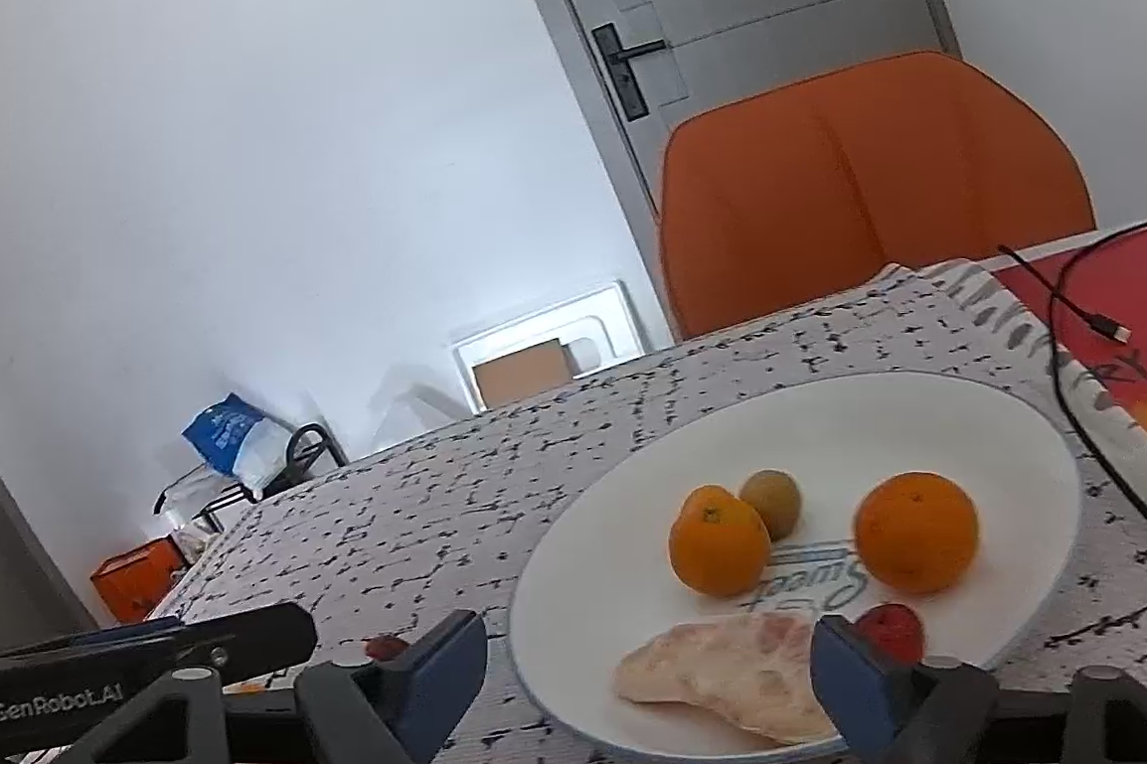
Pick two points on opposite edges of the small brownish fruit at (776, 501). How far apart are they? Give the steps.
True span ≈ 2.7 cm
Edge pixels: (755, 473), (795, 526)
Span in the image = √((795 - 755)² + (526 - 473)²) = 66 px
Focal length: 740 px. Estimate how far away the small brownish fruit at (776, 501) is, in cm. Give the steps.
Depth = focal length × true span / span in the image = 740 × 2.7 / 66 = 30.3 cm
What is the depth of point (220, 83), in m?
1.542
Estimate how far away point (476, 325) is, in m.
1.841
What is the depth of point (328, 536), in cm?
50.0
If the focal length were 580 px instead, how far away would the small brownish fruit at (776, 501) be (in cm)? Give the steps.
Depth = focal length × true span / span in the image = 580 × 2.7 / 66 = 23.7 cm
